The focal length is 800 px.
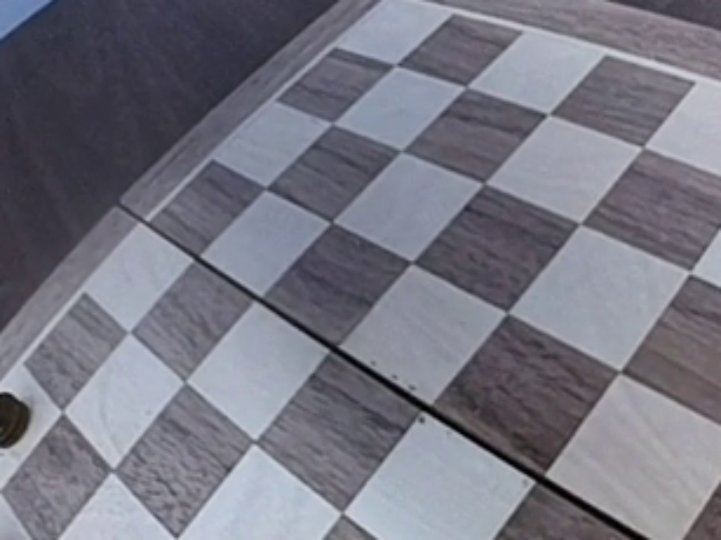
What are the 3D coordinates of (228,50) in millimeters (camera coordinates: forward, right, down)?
(353, -62, -99)

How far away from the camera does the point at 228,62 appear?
1.135 ft

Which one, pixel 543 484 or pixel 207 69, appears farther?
pixel 207 69

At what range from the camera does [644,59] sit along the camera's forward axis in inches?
8.51

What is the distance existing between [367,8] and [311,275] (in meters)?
0.12

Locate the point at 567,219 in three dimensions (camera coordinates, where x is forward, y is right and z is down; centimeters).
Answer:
(18.9, 5.0, -1.3)

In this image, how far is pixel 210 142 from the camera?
0.26m

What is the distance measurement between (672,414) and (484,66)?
0.13m

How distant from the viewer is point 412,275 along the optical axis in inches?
7.72

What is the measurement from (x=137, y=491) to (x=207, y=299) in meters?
0.06

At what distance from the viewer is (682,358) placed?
155 millimetres

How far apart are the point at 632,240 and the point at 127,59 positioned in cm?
29.6

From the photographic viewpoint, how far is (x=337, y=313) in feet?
0.65

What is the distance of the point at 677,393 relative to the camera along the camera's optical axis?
5.95 inches

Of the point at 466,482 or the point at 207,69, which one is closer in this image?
the point at 466,482

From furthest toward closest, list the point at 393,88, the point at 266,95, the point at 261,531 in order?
the point at 266,95 → the point at 393,88 → the point at 261,531

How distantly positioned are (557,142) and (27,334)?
0.17 meters

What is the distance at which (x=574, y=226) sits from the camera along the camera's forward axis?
0.614 feet

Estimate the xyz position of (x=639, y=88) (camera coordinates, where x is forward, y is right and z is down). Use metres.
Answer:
(0.210, 0.077, -0.052)

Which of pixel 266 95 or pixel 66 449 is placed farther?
pixel 266 95

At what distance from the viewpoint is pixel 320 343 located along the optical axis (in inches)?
7.60

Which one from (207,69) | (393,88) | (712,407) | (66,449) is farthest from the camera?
(207,69)

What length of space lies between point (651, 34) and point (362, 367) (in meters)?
0.13
